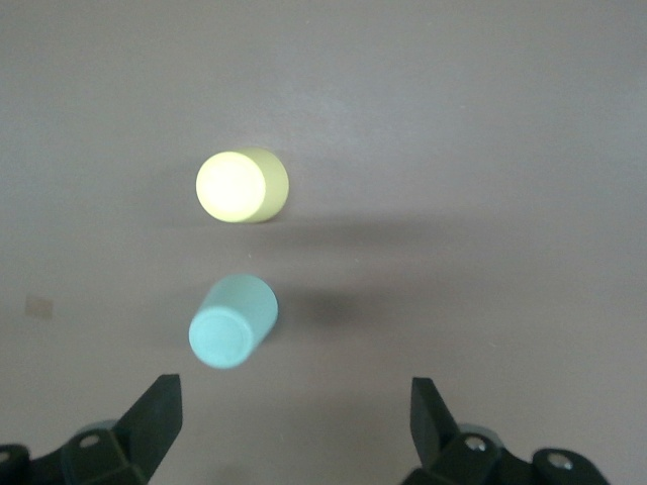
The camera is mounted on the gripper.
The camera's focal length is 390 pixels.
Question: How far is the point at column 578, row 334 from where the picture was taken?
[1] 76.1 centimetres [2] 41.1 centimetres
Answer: 2

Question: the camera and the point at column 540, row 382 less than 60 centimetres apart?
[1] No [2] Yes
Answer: 2

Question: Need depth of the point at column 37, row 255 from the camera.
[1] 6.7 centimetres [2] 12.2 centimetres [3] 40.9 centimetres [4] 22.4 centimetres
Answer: 3

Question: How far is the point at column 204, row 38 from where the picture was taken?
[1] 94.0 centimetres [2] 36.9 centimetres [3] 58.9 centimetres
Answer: 2

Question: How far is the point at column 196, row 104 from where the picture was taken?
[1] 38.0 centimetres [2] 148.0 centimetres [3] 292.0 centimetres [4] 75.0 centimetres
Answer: 1

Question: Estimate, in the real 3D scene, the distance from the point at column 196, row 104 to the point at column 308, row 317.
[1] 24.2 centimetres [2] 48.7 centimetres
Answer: 1

